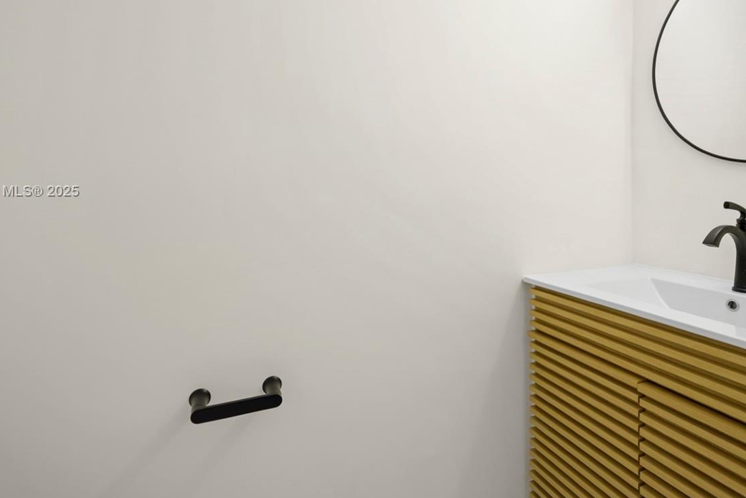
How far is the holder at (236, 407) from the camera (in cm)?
92.1
